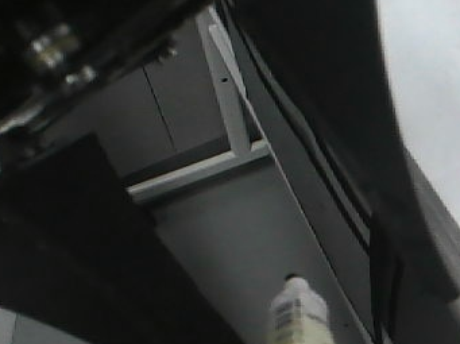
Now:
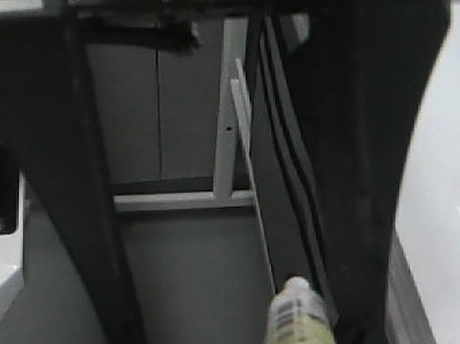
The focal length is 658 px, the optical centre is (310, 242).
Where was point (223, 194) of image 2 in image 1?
[242, 149]
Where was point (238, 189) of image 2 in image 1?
[254, 140]
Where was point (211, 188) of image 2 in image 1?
[228, 146]
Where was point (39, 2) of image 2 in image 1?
moved
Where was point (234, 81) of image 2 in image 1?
[212, 28]
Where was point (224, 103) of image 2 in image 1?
[210, 55]
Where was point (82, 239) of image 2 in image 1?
moved
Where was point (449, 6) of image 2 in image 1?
moved
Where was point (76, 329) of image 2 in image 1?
hidden
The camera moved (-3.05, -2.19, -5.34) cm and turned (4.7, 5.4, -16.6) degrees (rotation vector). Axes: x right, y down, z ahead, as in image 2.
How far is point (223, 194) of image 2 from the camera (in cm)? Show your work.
In image 1: (242, 149)
Lens distortion: small
Corrected for the turn = (242, 149) rotated by (-4.7, -5.4, 16.6) degrees = (202, 178)
Parallax in x = 202 - 223 = -21 px
Pixels from centre = 202 - 310 = -108 px
Depth = (focal length × move right - pixels from centre × move ahead) / parallax = (658 × (-3.05) - (-108) × (-5.34)) / (-21) = (-2006.9 - 576.72) / (-21) = -2583.62 / (-21) = 123.0 cm
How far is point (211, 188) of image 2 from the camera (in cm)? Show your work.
In image 1: (228, 146)
Lens distortion: small
Corrected for the turn = (228, 146) rotated by (-4.7, -5.4, 16.6) degrees = (190, 171)
Parallax in x = 190 - 211 = -21 px
Pixels from centre = 190 - 310 = -120 px
Depth = (focal length × move right - pixels from centre × move ahead) / parallax = (658 × (-3.05) - (-120) × (-5.34)) / (-21) = (-2006.9 - 640.8) / (-21) = -2647.7 / (-21) = 126.1 cm
